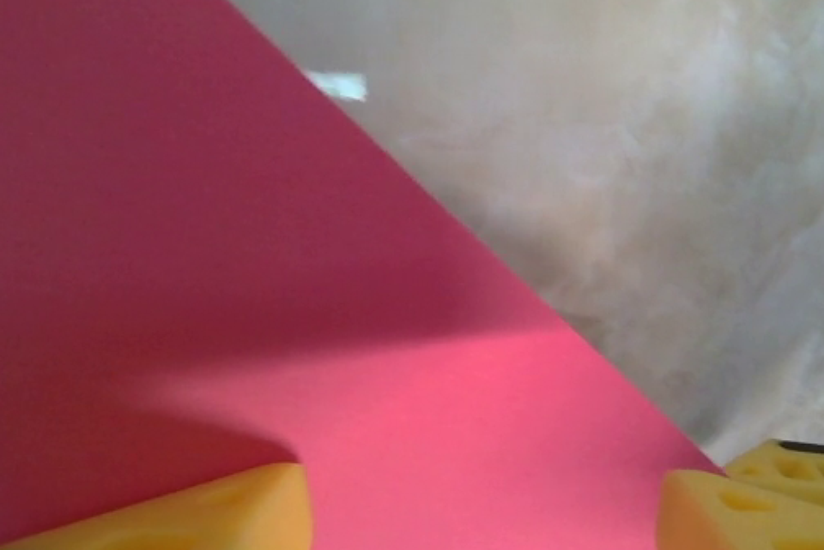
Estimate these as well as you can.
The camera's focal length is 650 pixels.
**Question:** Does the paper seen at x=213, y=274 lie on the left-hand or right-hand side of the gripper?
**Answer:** Left.

